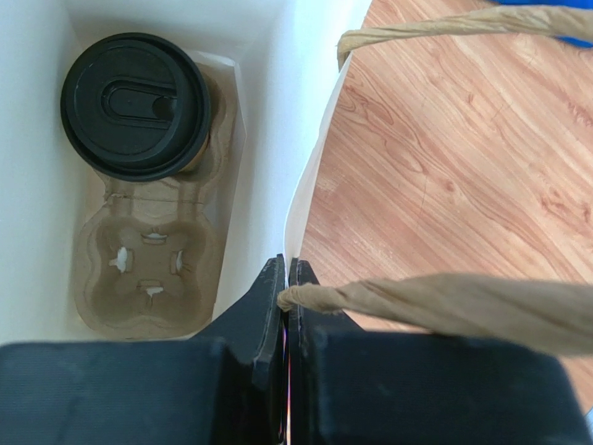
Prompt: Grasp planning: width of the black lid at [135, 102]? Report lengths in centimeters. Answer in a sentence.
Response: The real width of the black lid at [135, 102] is roughly 9.3 centimeters.

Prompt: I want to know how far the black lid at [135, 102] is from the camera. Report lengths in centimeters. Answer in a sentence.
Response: The black lid at [135, 102] appears at a camera distance of 25.2 centimeters.

